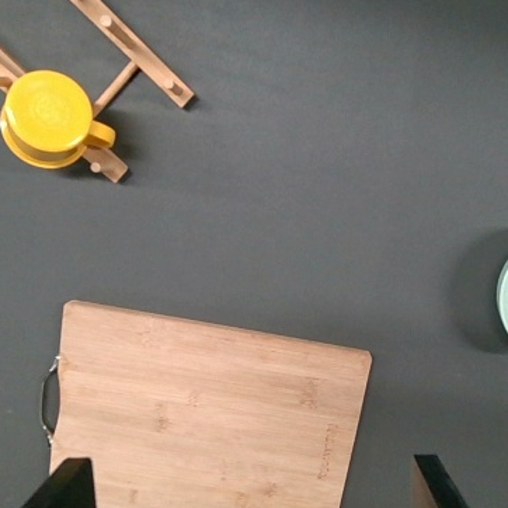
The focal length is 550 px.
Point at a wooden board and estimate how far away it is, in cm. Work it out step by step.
Pixel: (215, 427)
Edges: (61, 400), (351, 451)
Size in the image = √((351 − 61)² + (451 − 400)²) = 294 px
True size ≈ 32.7 cm
Distance = focal length × true size / size in the image = 550 × 32.7 / 294 = 61.2 cm
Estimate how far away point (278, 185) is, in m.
0.56
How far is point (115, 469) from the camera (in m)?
0.61
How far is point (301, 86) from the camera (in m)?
0.54
